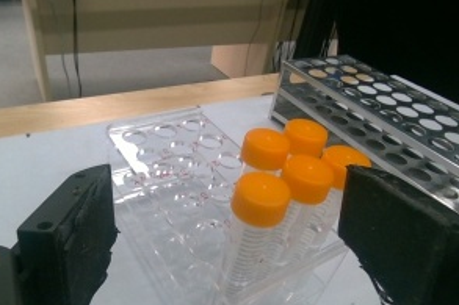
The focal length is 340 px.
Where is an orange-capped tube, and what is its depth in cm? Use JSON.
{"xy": [306, 133], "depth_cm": 16.1}
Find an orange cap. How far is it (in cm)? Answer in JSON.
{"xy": [260, 199], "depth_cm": 12.3}
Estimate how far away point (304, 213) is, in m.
0.150
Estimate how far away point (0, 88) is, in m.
1.914
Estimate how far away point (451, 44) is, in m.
1.032
